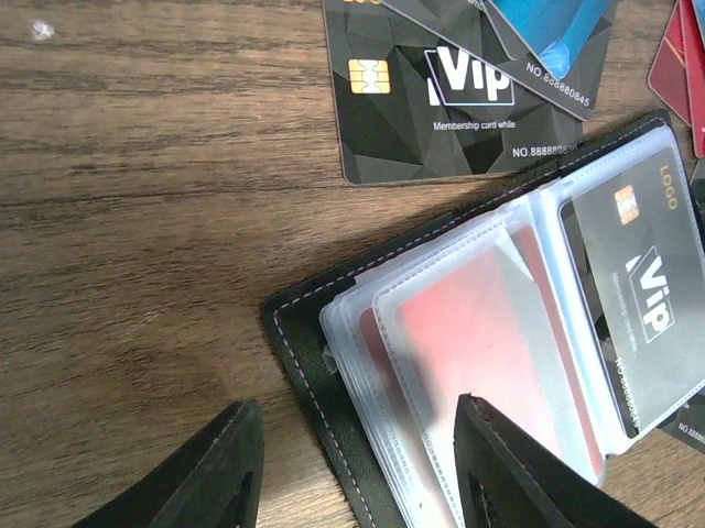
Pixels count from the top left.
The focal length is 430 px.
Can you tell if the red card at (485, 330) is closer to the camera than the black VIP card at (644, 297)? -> Yes
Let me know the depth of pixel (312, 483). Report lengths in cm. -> 11.0
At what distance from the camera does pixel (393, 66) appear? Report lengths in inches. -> 4.4
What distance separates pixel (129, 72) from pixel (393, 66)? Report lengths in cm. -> 6.3
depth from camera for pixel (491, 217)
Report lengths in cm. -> 11.9
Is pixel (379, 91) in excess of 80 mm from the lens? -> Yes
